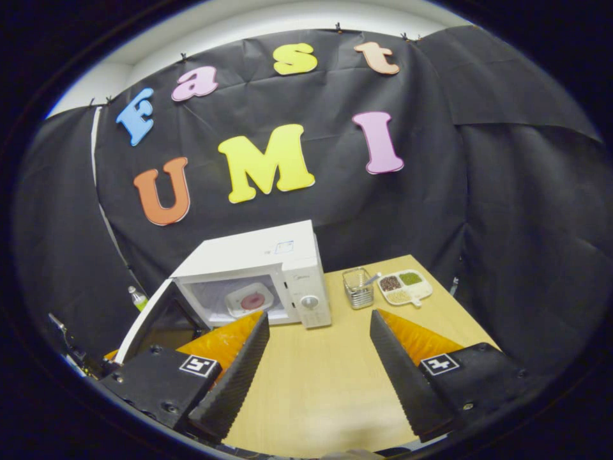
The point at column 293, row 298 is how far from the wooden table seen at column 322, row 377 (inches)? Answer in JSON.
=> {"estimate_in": 9.3}
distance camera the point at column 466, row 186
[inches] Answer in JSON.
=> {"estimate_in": 28.7}
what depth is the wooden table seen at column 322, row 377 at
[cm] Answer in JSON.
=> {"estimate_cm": 35.0}
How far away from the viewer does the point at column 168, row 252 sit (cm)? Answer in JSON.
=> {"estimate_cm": 74.8}
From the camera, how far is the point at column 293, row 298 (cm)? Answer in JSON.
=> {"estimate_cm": 46.3}
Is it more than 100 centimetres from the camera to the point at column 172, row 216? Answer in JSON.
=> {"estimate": false}
